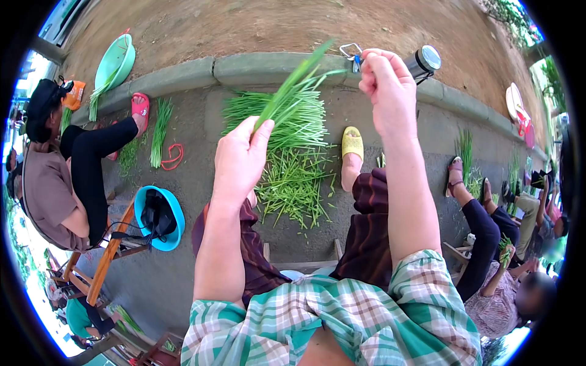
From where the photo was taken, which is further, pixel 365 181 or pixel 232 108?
pixel 232 108

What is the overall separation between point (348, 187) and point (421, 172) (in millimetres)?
494

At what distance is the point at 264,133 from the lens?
26.3 cm

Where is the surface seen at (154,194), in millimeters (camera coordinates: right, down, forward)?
(-642, 94, 715)

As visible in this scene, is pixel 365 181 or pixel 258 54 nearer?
pixel 365 181

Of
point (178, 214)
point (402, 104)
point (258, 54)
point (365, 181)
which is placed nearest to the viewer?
point (402, 104)

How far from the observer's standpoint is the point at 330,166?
0.77 m

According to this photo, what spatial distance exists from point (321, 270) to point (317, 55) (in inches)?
19.82

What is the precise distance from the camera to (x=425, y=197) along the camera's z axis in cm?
21.6

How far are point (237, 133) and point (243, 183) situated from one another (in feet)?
0.22

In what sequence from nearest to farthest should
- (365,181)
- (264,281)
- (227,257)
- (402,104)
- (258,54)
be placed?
(402,104) → (227,257) → (264,281) → (365,181) → (258,54)

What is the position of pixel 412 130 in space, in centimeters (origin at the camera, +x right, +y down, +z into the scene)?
(15.3, -5.5, 19.4)

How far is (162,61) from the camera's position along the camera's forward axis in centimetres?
62.4

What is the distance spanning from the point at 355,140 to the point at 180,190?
0.82m

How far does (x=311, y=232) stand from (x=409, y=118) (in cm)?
69.7

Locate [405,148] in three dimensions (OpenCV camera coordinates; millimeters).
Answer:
(146, -32, 203)

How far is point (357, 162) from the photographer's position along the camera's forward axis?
70.3 cm

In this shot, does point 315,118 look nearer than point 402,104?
No

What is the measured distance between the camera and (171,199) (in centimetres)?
71.9

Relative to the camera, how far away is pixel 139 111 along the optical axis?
661 millimetres

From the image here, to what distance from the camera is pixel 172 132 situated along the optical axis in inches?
30.23

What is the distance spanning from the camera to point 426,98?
0.66 meters

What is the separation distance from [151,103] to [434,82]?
1.41 m
